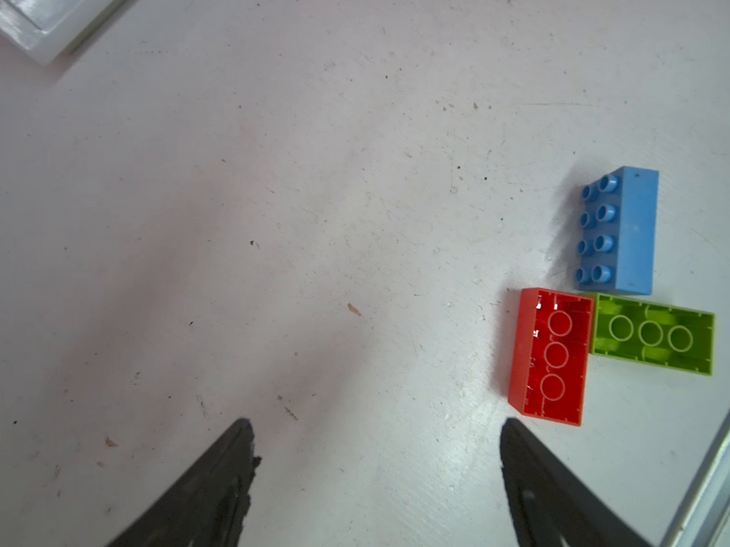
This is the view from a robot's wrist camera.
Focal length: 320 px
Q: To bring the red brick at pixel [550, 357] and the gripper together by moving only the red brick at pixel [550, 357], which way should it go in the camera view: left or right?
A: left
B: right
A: A
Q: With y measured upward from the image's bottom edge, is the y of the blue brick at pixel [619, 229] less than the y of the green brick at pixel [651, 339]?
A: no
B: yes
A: A
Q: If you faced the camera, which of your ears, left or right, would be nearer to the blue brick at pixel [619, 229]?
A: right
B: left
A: B
